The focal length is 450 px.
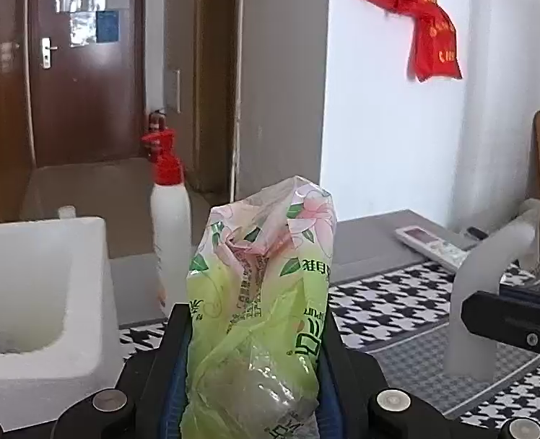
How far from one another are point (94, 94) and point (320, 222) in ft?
12.666

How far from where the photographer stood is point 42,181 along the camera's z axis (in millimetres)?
3171

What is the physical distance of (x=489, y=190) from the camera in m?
2.050

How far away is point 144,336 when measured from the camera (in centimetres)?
42.7

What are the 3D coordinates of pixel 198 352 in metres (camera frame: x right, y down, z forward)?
(-0.016, 0.031, 0.100)

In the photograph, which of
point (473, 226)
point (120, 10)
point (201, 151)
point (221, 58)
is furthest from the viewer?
point (120, 10)

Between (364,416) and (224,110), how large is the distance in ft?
9.505

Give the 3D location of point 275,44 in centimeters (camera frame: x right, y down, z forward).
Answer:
(2.7, -72.4, 174.6)

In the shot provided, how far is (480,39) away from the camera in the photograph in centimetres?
168.3

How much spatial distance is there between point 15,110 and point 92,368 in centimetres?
305.4

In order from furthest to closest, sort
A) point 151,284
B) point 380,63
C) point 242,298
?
point 380,63 → point 151,284 → point 242,298

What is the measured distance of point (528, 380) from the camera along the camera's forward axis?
1.201ft

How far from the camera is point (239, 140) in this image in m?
2.253

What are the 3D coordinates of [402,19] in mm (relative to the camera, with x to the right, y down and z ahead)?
(501, -736, 1486)

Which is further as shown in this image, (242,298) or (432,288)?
(432,288)

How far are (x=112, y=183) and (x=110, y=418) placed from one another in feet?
11.060

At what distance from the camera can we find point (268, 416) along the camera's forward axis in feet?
0.300

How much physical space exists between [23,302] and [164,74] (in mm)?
3625

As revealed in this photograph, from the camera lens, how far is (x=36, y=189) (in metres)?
3.015

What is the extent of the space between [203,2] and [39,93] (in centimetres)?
172.4

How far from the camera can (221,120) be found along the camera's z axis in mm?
2879

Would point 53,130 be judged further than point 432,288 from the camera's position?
Yes

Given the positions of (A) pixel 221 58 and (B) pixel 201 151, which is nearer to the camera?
(A) pixel 221 58
